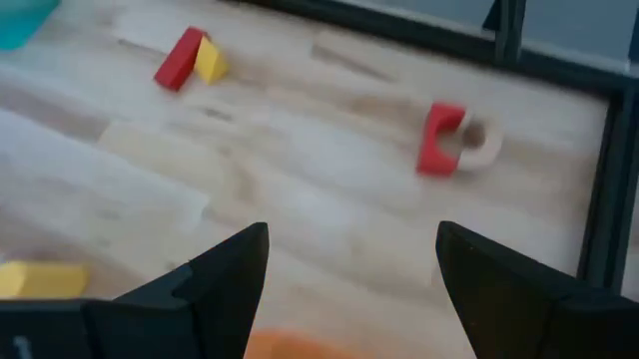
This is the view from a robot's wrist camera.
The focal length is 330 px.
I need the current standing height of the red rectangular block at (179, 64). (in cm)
1.6 centimeters
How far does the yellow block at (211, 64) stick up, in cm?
2.7 centimeters
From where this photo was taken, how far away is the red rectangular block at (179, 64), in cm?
35.5 centimeters
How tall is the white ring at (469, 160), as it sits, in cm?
3.0 centimeters
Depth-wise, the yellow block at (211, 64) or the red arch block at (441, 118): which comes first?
the red arch block
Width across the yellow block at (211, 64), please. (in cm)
3.8 centimeters
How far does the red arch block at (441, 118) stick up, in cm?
3.3 centimeters
